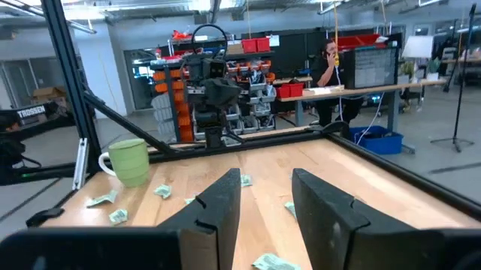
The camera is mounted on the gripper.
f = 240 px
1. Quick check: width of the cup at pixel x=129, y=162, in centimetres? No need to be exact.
12 centimetres wide.
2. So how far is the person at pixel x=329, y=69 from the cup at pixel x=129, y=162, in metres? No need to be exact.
2.53 metres
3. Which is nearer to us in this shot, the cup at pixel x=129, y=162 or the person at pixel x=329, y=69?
The cup, by the look of it.
